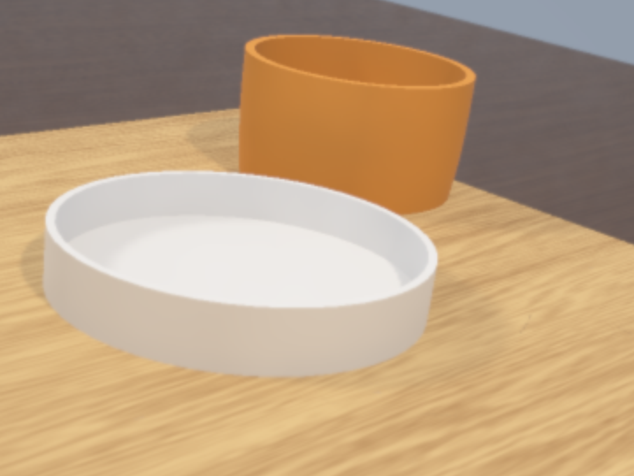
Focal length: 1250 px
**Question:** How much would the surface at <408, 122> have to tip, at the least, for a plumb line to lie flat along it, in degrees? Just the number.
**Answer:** 1

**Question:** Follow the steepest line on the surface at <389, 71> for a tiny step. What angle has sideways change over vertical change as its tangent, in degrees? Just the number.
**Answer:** 1

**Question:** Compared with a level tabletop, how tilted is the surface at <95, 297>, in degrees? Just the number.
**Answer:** 89

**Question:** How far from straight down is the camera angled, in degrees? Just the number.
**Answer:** 71

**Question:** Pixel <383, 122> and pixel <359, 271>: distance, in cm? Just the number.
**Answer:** 7.7

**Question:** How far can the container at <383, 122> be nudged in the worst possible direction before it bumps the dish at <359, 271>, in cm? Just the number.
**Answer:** 3.4

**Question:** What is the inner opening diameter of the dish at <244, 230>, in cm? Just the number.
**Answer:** 10.9

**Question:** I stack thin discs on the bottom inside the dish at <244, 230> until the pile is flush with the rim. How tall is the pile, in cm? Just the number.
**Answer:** 1.5

